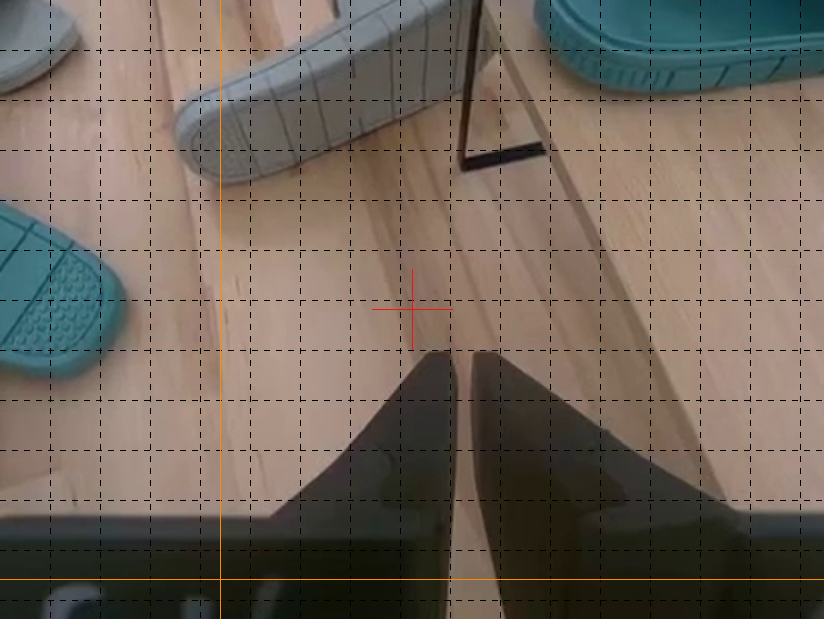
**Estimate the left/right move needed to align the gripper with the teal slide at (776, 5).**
right by 150 mm

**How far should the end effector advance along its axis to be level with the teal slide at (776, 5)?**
208 mm

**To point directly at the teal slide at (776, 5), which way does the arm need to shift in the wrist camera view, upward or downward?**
up

